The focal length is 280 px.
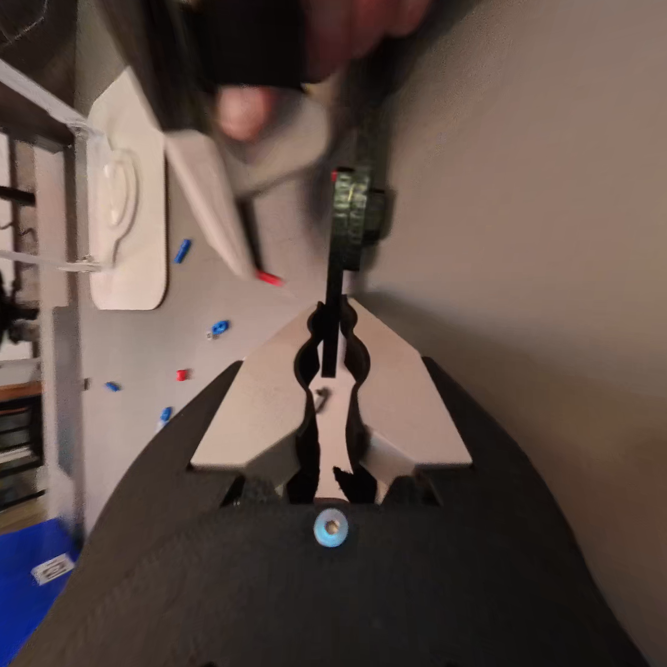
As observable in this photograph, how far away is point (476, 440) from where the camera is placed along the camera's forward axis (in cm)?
6.8

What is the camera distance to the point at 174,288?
0.802 ft

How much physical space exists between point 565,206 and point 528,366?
0.197 ft

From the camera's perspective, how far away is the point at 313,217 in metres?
0.162

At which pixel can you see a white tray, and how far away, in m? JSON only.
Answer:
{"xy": [126, 216], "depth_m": 0.269}

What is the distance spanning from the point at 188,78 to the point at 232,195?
3.4cm

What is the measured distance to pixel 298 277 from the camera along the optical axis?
0.558 ft

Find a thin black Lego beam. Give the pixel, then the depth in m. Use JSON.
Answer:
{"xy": [334, 289], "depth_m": 0.139}

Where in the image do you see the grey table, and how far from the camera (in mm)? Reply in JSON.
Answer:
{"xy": [505, 216], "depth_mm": 112}

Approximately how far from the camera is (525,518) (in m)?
0.054

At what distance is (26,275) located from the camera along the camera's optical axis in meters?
3.008

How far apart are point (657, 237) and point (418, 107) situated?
10.4 cm

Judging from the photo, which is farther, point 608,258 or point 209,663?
point 608,258

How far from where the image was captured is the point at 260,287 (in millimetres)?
188

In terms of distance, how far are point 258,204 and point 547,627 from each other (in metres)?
0.209

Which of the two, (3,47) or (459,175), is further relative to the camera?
(3,47)

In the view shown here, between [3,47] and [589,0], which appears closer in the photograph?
[589,0]

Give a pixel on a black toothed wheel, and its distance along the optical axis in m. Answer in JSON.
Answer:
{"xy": [352, 216], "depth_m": 0.128}

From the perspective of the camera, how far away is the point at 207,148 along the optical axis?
0.097 m

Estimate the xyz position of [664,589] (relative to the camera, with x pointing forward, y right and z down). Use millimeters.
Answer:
(92, 109, 84)

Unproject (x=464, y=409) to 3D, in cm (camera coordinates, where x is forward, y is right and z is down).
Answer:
(7.6, 3.6, 2.1)
